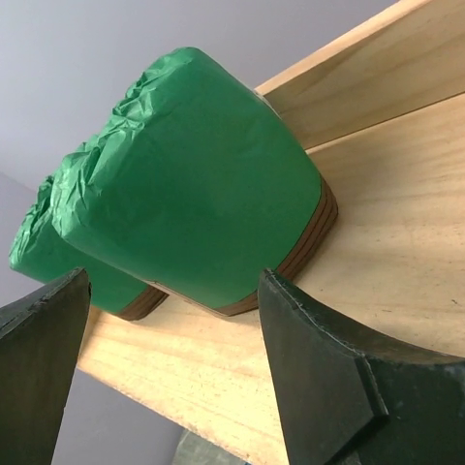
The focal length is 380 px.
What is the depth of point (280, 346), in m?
0.114
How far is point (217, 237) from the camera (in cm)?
17.4
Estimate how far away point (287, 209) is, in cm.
18.1
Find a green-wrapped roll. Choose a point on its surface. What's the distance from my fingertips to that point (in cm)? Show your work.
Where the fingertips would meet: pixel (172, 277), depth ~ 14.9 cm
Green-wrapped roll: pixel (194, 194), depth ~ 16.2 cm
Forward = object depth - fingertip depth = 16.2 - 14.9 = 1.3 cm
Right of the fingertips ~ 0.9 cm
Down from the fingertips ~ -3.4 cm
Straight-line distance = sqrt(forward**2 + right**2 + down**2) = sqrt(1.3**2 + 0.9**2 + (-3.4)**2) = 3.7 cm
